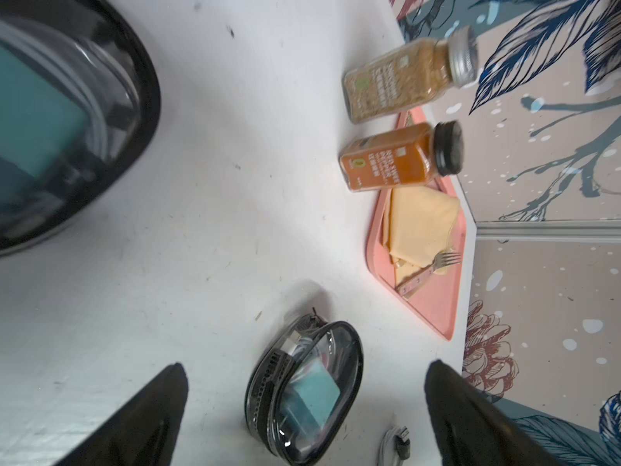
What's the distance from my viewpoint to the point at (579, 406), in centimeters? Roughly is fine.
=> 58 centimeters.
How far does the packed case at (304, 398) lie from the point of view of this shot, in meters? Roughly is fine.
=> 0.20 meters.
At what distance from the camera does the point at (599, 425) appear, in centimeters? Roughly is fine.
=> 55 centimeters.
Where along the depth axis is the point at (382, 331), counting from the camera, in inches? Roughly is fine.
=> 14 inches.
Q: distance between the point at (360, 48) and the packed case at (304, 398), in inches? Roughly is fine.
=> 13 inches.
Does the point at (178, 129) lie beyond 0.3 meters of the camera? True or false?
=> False.
